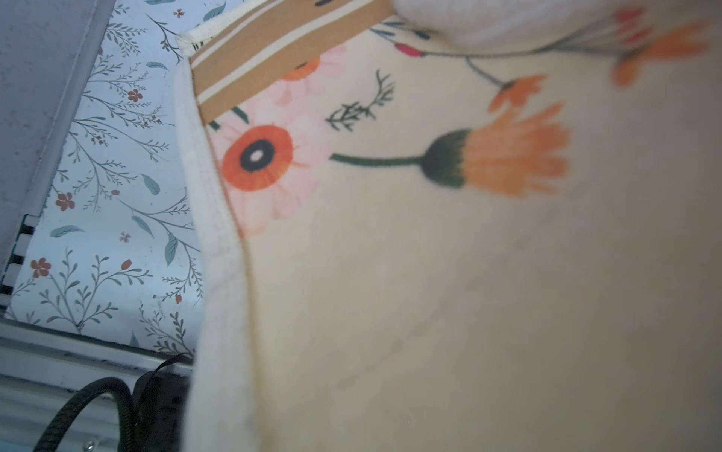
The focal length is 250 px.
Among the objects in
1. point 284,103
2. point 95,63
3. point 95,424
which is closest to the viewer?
point 284,103

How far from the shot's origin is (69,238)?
252 millimetres

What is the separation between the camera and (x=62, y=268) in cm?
24.8

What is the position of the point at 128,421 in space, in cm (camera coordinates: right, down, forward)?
(-17.9, 15.2, 20.6)

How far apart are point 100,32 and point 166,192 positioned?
0.671ft

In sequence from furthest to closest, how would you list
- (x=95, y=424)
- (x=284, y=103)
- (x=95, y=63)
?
1. (x=95, y=63)
2. (x=95, y=424)
3. (x=284, y=103)

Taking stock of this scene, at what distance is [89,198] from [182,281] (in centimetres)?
12.6

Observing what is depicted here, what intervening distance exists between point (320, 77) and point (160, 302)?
0.862 feet

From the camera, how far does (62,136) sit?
0.272 meters

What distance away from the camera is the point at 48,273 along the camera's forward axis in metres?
0.247

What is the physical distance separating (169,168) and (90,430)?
0.794ft

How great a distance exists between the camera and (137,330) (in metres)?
0.246

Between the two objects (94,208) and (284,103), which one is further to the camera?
(94,208)

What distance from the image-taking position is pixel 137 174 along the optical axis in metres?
0.263

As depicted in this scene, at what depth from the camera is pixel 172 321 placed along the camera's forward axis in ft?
0.816

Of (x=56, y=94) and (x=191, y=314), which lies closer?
(x=191, y=314)

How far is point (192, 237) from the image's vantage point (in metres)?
0.259

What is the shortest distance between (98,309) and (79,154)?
0.496ft

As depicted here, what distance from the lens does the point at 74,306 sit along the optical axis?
0.245 metres

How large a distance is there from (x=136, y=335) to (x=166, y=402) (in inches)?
2.65

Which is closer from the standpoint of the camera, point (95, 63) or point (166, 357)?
point (166, 357)

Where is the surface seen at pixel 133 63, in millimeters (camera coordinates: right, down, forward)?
(-234, -166, 277)

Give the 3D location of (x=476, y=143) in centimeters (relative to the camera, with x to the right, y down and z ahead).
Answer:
(3.5, -2.0, 6.7)
